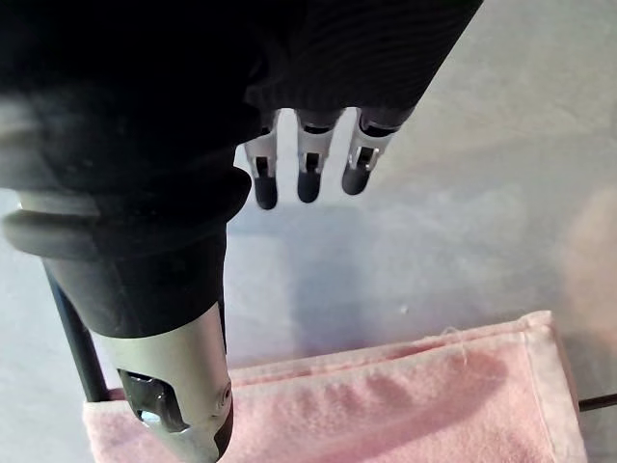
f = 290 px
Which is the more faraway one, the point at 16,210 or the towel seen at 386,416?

The towel seen at 386,416.

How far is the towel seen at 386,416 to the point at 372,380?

Approximately 3.7 centimeters.

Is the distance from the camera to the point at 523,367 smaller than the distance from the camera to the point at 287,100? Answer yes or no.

No.

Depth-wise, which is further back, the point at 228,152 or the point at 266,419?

The point at 266,419.

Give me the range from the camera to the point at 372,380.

Approximately 25.9 centimeters.

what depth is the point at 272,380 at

Approximately 26.4 centimeters.

